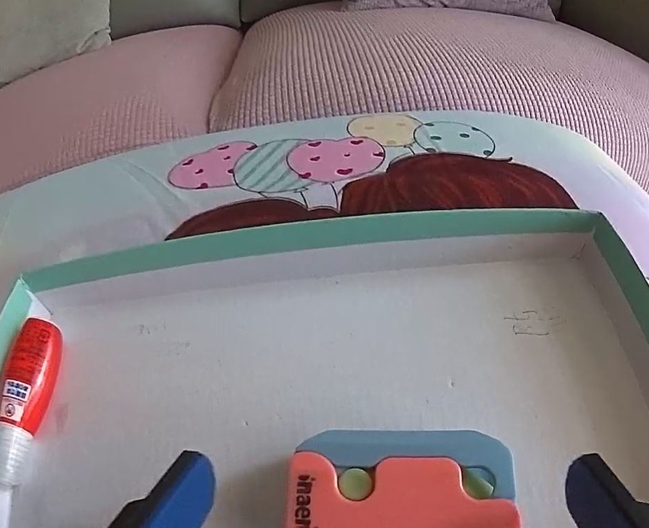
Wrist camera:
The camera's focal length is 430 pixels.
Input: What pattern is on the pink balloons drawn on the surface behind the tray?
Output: The pink balloons are covered in small dark pink hearts or spots.
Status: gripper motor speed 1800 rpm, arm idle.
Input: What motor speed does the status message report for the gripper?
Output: The gripper motor speed is reported as 1800 rpm.
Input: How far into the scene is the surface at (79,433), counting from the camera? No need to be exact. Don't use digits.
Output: fifteen centimetres
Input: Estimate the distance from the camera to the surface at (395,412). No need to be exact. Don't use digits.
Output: fifteen centimetres
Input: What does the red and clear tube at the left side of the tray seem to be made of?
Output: Plastic
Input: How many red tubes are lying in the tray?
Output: There is one red tube in the tray.
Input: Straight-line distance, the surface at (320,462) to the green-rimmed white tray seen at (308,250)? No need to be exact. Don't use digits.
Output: nine centimetres
